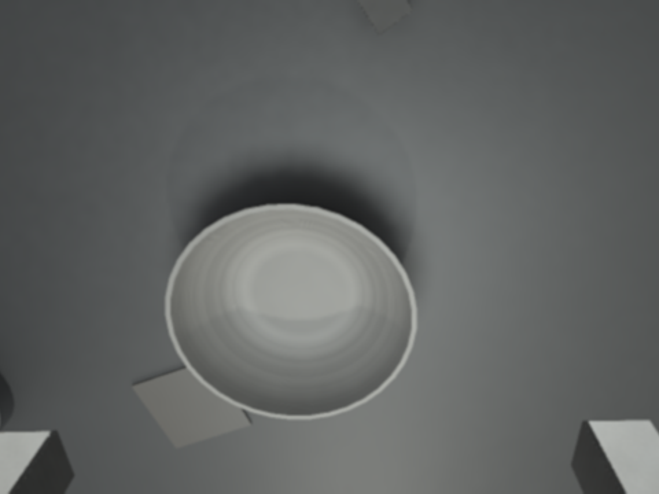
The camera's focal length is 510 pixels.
In camera coordinates, the spot at x=77, y=124 has a depth of 0.323 m.
In camera coordinates, the tile near x=188, y=408 has a depth of 0.407 m.
In camera coordinates, the bowl near x=291, y=312 has a depth of 0.364 m.
In camera coordinates, the spot at x=302, y=153 has a depth of 0.321 m.
